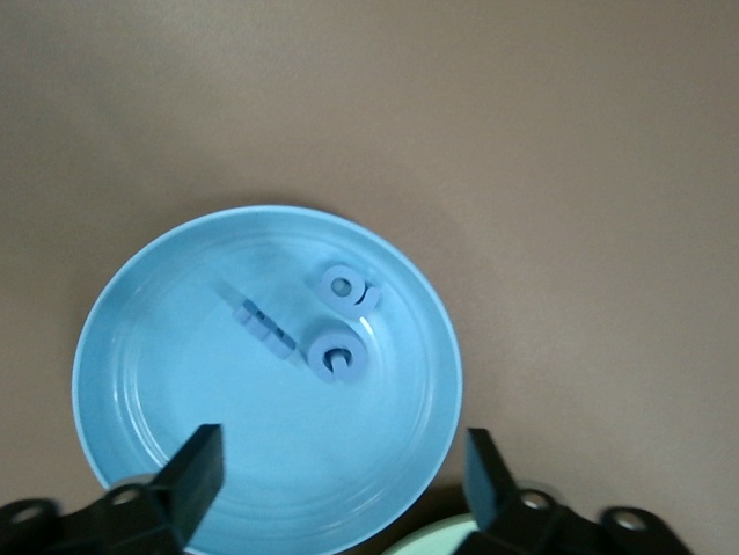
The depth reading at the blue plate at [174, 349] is 24 centimetres.
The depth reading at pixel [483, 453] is 13 centimetres.
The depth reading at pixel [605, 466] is 29 centimetres.
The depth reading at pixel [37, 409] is 24 centimetres.
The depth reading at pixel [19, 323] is 23 centimetres.
